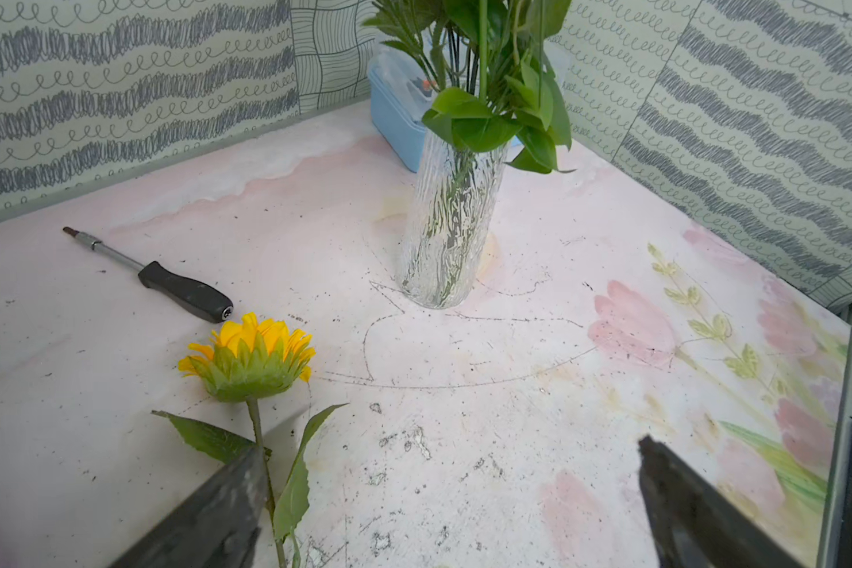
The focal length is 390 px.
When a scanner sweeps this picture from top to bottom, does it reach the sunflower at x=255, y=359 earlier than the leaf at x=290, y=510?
yes

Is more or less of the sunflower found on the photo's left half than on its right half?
more

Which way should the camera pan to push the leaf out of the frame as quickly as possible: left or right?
right

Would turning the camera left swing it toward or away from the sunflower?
toward

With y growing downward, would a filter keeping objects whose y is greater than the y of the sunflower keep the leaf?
yes

